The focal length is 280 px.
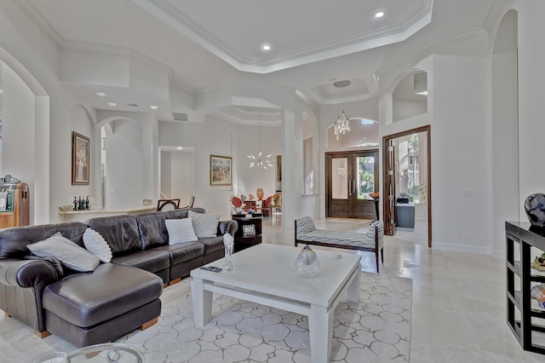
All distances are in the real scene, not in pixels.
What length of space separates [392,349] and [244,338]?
1160 millimetres

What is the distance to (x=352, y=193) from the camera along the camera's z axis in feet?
31.2

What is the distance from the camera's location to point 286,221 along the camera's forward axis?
7.77 meters

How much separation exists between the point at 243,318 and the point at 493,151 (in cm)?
470

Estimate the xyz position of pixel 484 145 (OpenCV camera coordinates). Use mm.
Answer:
(3602, -616, 4793)

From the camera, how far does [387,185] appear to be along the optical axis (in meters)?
6.31

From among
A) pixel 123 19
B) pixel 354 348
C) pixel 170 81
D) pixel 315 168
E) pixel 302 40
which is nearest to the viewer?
pixel 354 348

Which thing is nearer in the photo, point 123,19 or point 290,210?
point 123,19

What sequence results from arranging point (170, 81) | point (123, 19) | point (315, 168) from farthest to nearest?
point (315, 168) → point (170, 81) → point (123, 19)

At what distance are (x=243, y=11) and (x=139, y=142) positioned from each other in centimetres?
518

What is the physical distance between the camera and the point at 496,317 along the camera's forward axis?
2.62m

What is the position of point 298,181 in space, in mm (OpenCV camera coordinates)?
(746, 12, 8086)

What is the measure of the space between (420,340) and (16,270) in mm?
3242

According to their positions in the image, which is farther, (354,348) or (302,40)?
(302,40)

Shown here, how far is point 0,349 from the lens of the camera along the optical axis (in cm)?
215

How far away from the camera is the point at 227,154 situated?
1038cm

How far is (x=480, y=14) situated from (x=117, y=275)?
19.8 ft

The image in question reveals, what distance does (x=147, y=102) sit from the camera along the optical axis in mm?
6434

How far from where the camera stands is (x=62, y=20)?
438 centimetres

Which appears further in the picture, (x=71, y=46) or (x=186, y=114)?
(x=186, y=114)

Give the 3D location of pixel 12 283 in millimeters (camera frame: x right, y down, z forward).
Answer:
(-2073, 811, 2244)

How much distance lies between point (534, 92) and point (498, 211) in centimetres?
240

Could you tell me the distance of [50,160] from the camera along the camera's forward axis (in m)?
4.80
